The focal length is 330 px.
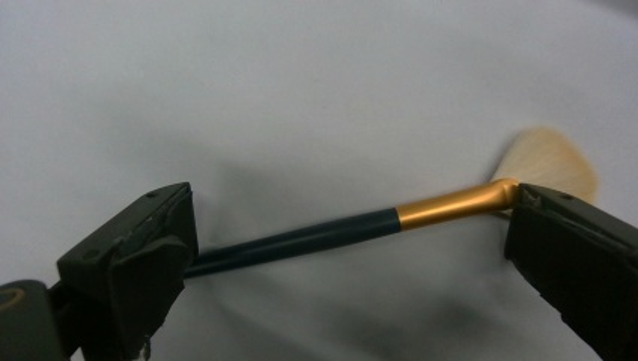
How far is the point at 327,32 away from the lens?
102 mm

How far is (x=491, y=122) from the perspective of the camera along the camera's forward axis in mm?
99

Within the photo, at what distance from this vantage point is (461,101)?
99mm

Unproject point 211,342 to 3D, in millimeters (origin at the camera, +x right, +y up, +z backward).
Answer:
(-34, -51, -103)

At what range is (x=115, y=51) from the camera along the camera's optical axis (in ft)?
0.347

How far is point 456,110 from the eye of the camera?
9.9 centimetres

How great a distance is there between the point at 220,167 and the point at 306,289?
0.153 ft

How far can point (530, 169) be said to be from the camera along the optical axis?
0.313 ft

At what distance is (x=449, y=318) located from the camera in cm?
9.9

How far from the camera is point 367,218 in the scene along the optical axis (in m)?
0.095

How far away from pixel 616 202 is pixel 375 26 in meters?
0.090

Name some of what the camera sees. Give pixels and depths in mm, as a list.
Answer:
- brush (376,224): 94 mm

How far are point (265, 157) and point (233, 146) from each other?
1.1cm

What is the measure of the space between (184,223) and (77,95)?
64mm

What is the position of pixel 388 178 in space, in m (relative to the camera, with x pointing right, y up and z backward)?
(0.022, 0.001, -0.100)
